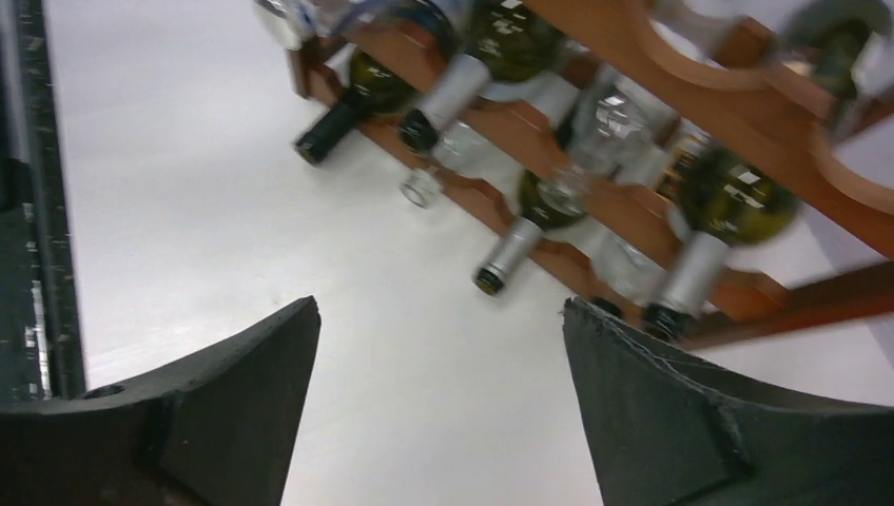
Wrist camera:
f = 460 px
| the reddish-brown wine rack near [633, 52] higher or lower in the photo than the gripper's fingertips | higher |
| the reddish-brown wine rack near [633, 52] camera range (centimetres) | 21.0 |
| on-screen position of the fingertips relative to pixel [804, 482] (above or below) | above |
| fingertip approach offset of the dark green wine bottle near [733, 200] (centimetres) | 12.2 |
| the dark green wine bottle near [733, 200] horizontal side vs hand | right |
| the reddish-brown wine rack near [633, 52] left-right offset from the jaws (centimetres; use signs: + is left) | -8.9 |
